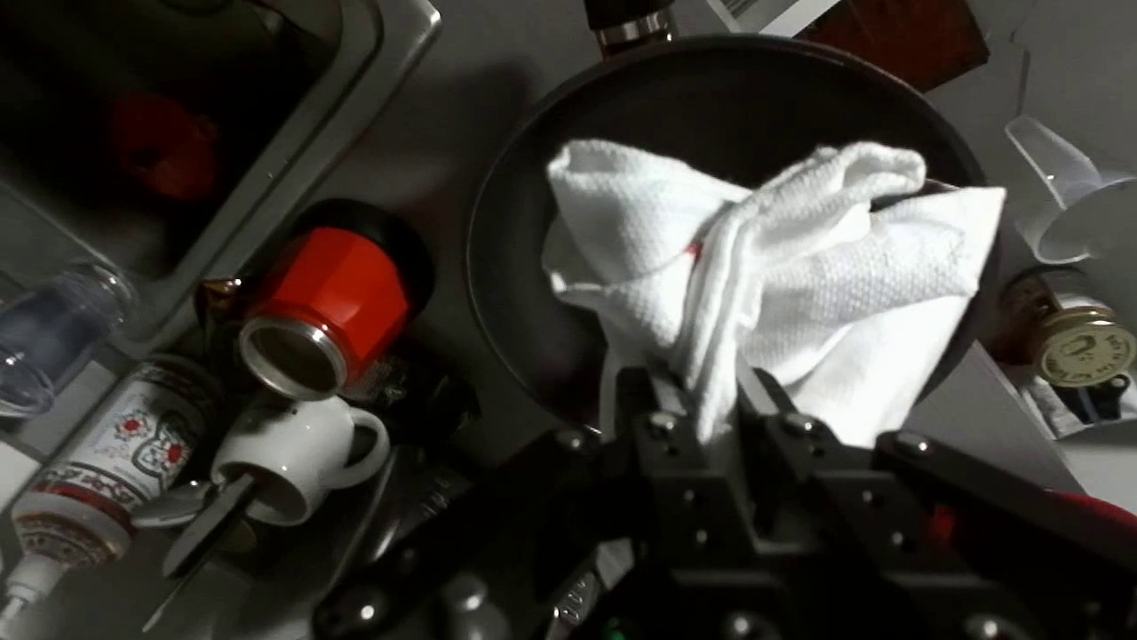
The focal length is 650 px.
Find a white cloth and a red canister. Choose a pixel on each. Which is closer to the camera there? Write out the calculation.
White cloth: at (720, 269), depth ~ 14.7 cm
Red canister: at (349, 278), depth ~ 44.0 cm
Compare the depths: 14.7 < 44.0
Closer to the camera: white cloth
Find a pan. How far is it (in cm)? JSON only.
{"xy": [728, 103], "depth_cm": 36.1}
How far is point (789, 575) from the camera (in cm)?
9.3
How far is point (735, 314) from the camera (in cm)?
14.6
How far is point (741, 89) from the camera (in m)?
0.35
